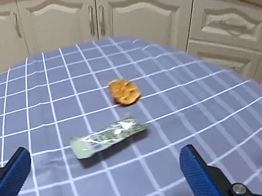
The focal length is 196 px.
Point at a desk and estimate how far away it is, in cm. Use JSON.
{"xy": [198, 104], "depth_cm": 22.4}
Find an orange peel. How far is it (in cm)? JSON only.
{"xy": [123, 91], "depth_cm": 23.9}
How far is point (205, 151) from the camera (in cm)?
17.3
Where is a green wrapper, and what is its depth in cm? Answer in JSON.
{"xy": [108, 137], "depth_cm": 18.8}
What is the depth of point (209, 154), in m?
0.169
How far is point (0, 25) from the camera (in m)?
0.916
